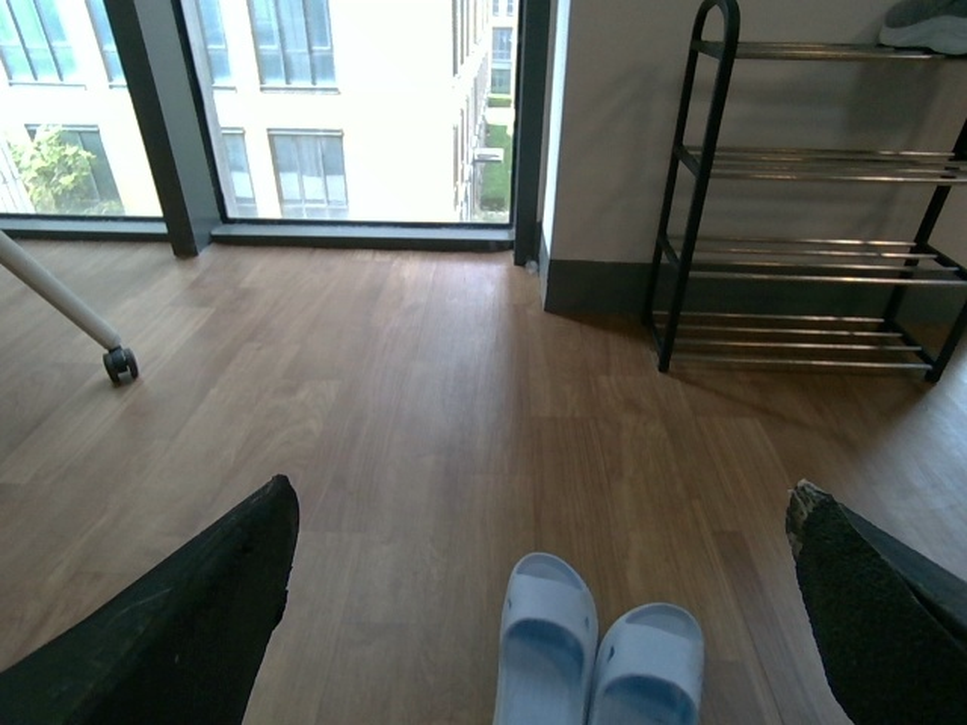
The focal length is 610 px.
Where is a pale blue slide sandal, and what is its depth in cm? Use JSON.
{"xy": [549, 623], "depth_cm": 57.2}
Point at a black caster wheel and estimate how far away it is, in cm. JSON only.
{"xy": [118, 361], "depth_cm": 99.2}
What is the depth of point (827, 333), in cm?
112.2
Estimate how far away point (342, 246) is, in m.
1.545
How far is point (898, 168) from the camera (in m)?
1.017
